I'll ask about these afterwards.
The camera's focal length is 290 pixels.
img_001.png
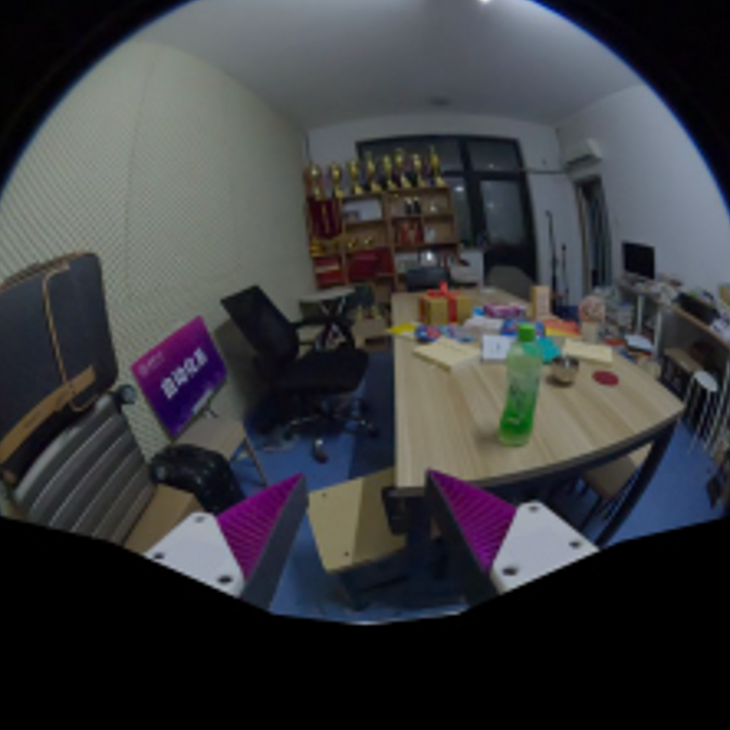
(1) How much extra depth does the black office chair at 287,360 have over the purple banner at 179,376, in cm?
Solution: 54
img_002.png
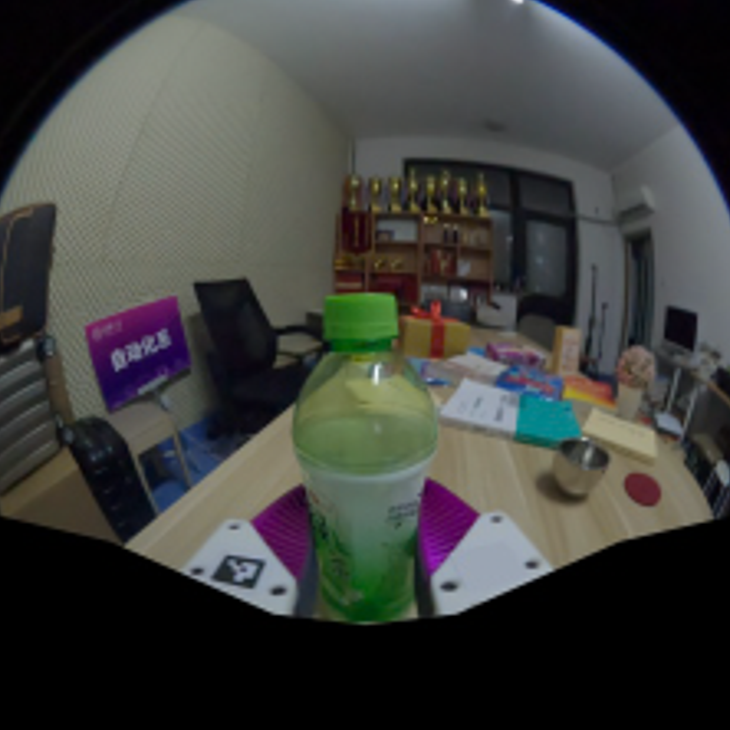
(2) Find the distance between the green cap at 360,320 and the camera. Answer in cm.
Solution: 8
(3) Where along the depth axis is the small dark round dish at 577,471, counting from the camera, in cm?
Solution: 24
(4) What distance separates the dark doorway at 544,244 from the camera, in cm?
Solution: 270
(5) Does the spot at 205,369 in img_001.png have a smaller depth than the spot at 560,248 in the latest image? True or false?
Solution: true
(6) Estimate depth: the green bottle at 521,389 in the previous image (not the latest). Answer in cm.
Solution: 41
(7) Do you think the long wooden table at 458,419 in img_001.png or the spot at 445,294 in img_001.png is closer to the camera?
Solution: long wooden table at 458,419 in img_001.png
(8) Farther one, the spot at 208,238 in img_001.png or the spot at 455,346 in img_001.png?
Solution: spot at 208,238 in img_001.png
